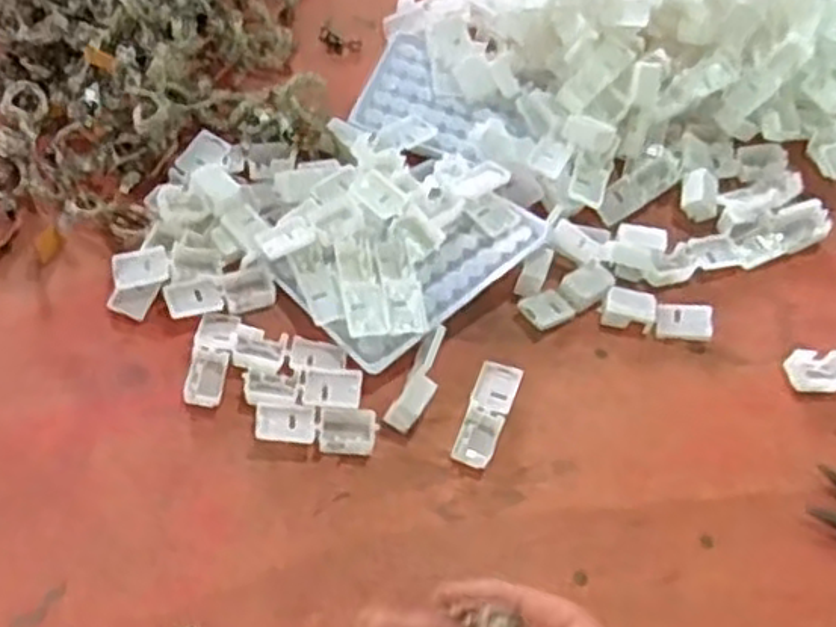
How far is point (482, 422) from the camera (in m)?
0.441
